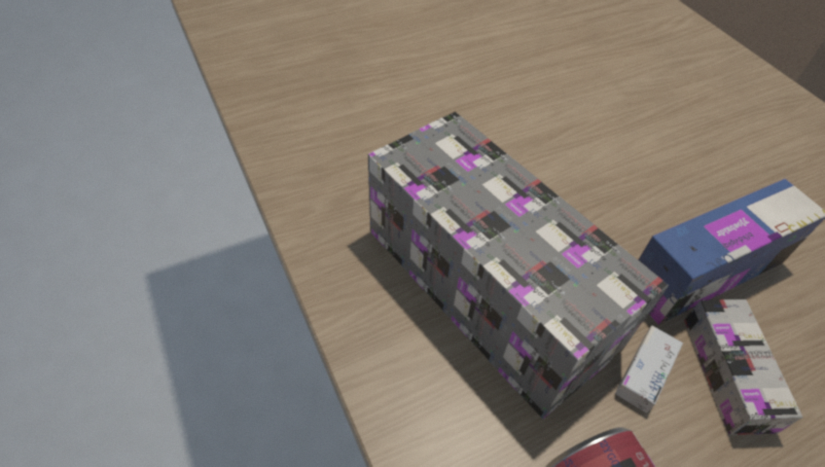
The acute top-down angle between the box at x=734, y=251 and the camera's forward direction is 61 degrees.
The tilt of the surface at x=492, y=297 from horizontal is 90 degrees.
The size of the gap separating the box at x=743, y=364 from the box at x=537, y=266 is 3 inches.
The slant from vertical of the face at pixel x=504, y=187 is 90 degrees.
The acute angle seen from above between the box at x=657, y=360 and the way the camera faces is 33 degrees.
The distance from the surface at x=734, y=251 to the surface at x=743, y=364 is 4 inches.
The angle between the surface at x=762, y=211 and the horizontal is 0 degrees.
